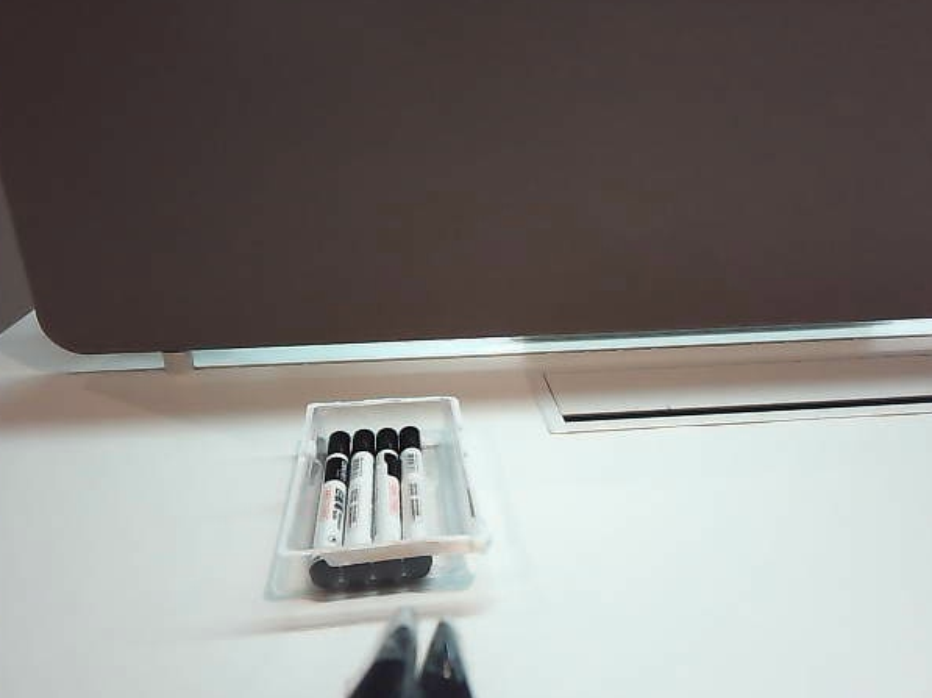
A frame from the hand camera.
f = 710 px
* **distance, fingertips to the packaging box at x=453, y=480:** 0.34 m
